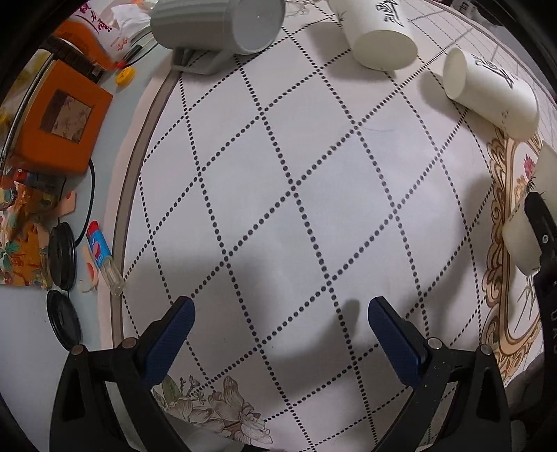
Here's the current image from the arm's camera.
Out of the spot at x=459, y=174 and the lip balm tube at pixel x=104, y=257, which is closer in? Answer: That's the spot at x=459, y=174.
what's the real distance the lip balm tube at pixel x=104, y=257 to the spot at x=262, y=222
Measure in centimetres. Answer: Estimated: 15.6 centimetres.
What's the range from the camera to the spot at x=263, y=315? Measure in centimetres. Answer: Maybe 13.3 centimetres.
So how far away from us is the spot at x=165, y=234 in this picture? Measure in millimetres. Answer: Its depth is about 145 millimetres.
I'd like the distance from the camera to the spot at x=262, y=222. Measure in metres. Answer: The depth is 0.135 metres.
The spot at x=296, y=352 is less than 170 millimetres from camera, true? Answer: Yes.
